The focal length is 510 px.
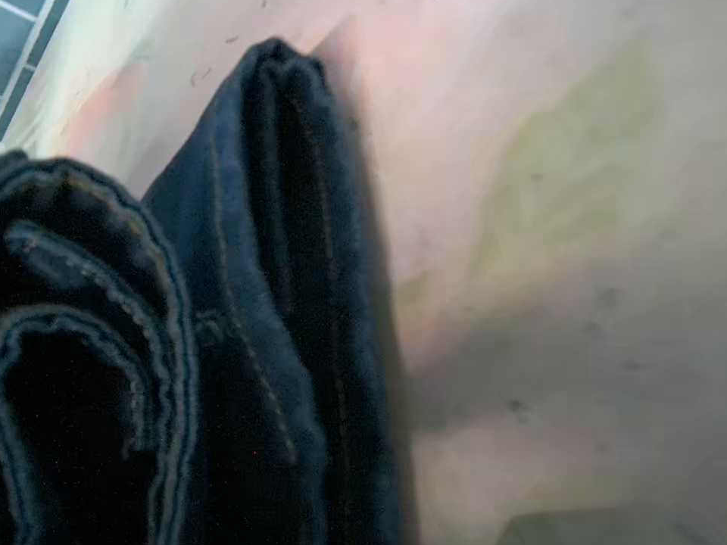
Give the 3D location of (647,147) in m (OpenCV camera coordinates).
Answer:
(0.050, -0.020, 0.094)

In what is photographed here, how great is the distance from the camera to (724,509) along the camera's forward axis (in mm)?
76

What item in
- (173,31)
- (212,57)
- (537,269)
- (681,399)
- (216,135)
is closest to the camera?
(681,399)

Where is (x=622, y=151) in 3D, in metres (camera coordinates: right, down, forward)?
(0.047, -0.020, 0.097)

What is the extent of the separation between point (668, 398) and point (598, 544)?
26mm

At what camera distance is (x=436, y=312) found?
118 millimetres

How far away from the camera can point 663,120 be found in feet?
0.307

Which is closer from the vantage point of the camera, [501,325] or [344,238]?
[501,325]

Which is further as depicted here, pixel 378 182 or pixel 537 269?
pixel 378 182

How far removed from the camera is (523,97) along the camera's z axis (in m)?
0.114

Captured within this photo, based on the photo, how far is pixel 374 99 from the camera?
0.146 m

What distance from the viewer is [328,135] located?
0.142m

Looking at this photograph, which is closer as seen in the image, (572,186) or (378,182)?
(572,186)

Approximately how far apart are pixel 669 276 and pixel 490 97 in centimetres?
5.4

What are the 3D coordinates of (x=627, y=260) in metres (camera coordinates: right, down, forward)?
(0.046, -0.002, 0.092)

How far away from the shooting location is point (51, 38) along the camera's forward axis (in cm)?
47.4

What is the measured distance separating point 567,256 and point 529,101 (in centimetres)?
3.4

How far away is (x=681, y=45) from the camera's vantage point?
94 millimetres

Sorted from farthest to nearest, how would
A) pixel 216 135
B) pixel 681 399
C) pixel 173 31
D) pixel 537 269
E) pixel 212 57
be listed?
pixel 173 31 → pixel 212 57 → pixel 216 135 → pixel 537 269 → pixel 681 399

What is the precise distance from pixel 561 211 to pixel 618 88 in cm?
2.3

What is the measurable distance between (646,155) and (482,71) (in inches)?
1.70

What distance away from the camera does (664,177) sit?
3.60 inches

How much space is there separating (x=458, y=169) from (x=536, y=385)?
1.94 inches
